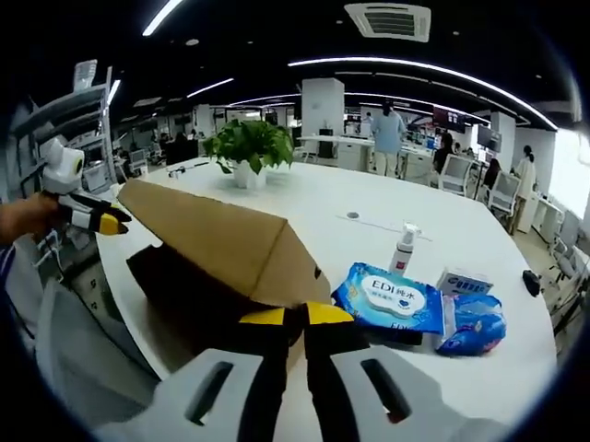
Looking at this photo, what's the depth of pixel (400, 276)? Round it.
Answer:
0.3 m
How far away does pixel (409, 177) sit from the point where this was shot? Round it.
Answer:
2.6 m
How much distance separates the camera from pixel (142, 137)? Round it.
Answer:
4.4 m
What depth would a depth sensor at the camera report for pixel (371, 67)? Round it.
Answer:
3.5 m
